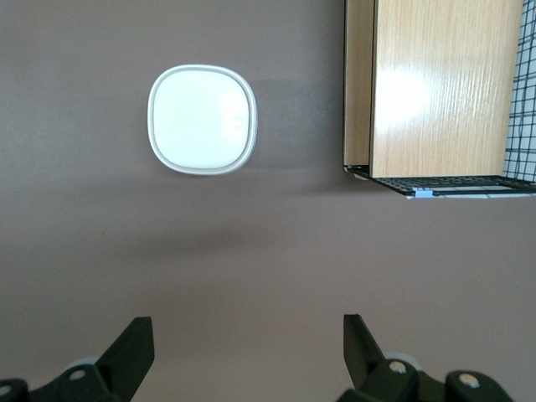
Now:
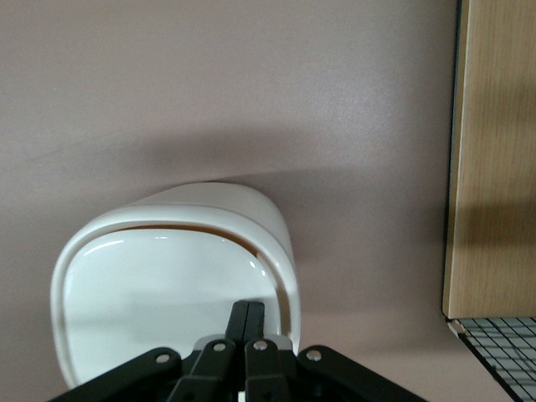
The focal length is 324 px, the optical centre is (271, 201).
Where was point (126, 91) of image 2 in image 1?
[166, 30]
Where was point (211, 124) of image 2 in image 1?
[213, 51]
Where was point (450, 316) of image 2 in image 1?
[345, 163]
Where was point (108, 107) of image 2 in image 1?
[155, 39]
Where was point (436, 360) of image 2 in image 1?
[342, 196]
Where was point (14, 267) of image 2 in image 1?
[91, 137]
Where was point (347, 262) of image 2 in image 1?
[289, 134]
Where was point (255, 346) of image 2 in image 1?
on the gripper
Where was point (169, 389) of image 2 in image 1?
on the gripper
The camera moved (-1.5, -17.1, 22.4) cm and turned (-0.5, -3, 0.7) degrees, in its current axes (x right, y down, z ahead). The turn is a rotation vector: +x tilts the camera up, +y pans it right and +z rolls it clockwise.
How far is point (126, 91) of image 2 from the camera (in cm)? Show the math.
Same point in image 1: (166, 30)
Lens distortion: small
Corrected for the turn = (166, 30) rotated by (0.5, 3, -0.7) degrees = (182, 30)
Parallax in y = 30 - 91 = -61 px
Pixels from centre = 30 - 201 = -171 px
Depth = (focal length · move down - pixels from centre · move ahead) / parallax = (324 · (-17.1) - (-171) · 22.4) / (-61) = (-5540.4 - (-3830.4)) / (-61) = -1710 / (-61) = 28.0 cm
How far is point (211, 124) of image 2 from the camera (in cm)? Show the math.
Same point in image 1: (213, 51)
Lens distortion: small
Corrected for the turn = (213, 51) rotated by (0.5, 3, -0.7) degrees = (228, 49)
Parallax in y = 49 - 124 = -75 px
Pixels from centre = 49 - 201 = -152 px
Depth = (focal length · move down - pixels from centre · move ahead) / parallax = (324 · (-17.1) - (-152) · 22.4) / (-75) = (-5540.4 - (-3404.8)) / (-75) = -2135.6 / (-75) = 28.5 cm
